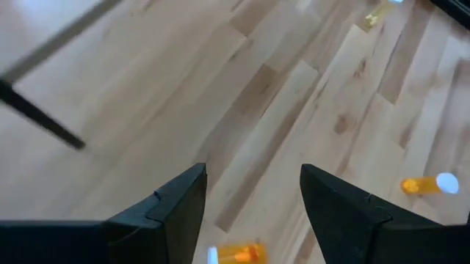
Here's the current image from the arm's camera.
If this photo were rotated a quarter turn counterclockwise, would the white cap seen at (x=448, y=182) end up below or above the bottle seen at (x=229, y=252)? Above.
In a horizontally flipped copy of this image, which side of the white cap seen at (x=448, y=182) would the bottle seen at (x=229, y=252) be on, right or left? Right.
